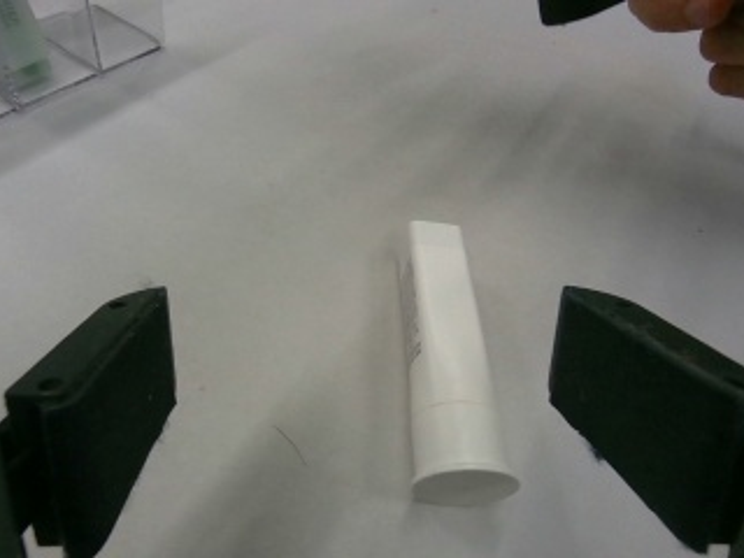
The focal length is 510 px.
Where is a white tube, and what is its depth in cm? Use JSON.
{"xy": [466, 477], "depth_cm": 12.2}
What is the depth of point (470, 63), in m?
0.296
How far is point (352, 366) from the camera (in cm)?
15.9
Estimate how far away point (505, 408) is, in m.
0.158
